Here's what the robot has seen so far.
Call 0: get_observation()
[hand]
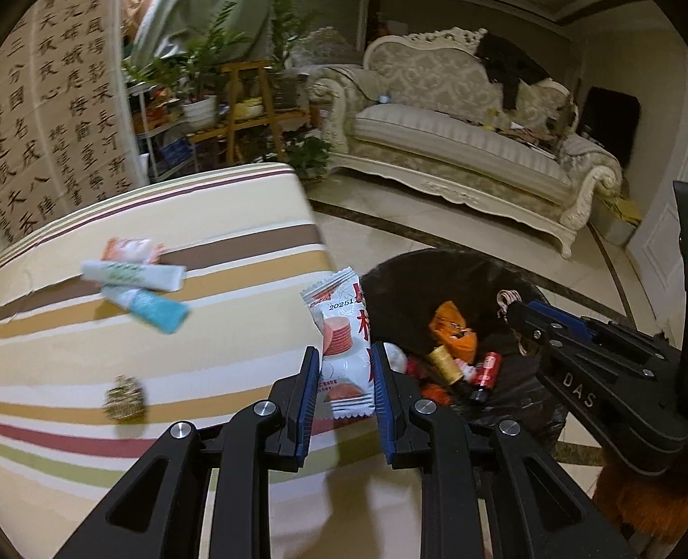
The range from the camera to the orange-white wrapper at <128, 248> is 18.3 centimetres.
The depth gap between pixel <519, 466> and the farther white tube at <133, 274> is 12.3 centimetres.
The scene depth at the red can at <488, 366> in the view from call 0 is 30.0 centimetres.
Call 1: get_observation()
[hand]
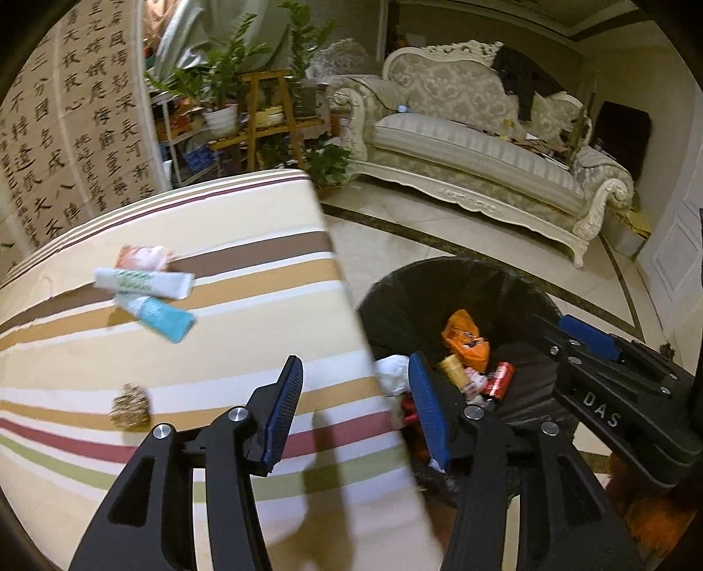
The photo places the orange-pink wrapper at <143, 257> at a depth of 17.4 centimetres.
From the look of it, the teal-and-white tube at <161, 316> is 15.4 centimetres from the camera.
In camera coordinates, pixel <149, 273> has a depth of 16.6 centimetres.
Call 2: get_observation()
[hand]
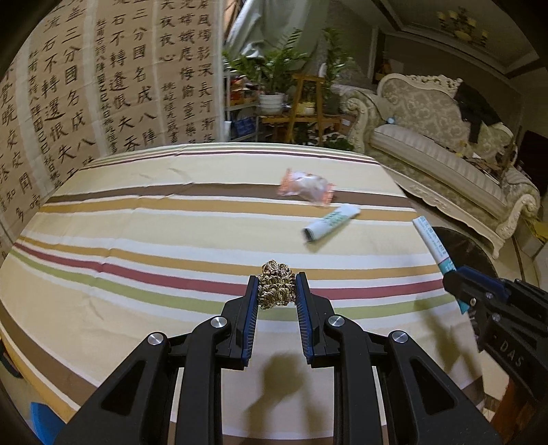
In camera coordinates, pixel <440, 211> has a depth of 135.2 centimetres.
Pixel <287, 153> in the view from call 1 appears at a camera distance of 119.9 centimetres.
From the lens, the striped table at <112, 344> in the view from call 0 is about 14.3 centimetres away.
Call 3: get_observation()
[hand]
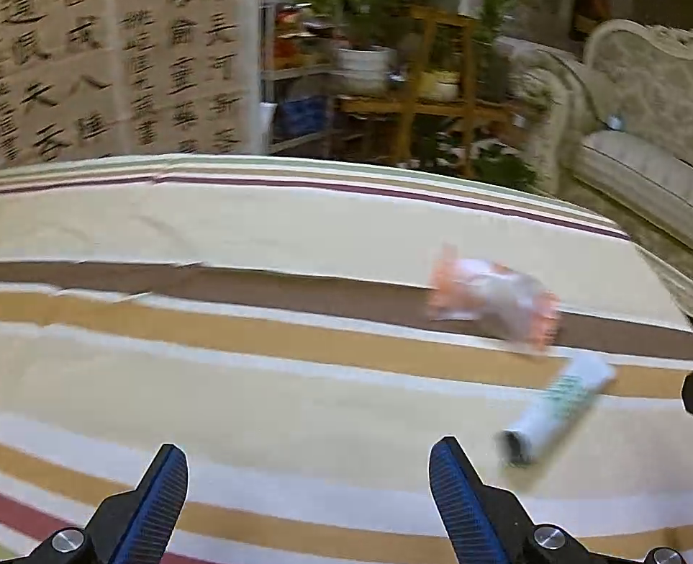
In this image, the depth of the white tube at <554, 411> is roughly 16.7 centimetres.
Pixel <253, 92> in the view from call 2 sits 122.1 centimetres from the camera.
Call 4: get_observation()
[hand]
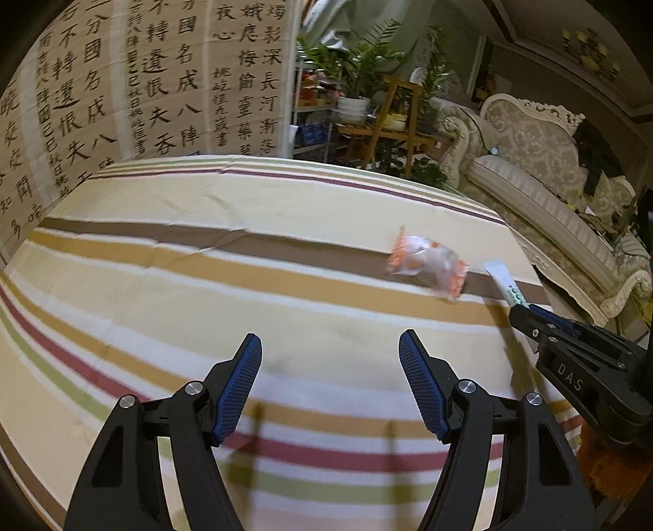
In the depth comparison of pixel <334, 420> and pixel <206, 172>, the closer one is pixel <334, 420>.
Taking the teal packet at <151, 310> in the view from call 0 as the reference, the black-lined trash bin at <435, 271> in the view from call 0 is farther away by 19.1 centimetres.
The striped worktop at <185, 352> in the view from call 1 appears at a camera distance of 14.5 centimetres.
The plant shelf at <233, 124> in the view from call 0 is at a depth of 97.7 centimetres.
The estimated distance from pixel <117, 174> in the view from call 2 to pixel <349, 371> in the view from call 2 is 46.5 centimetres.
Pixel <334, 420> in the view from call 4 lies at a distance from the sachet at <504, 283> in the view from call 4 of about 16.8 centimetres.
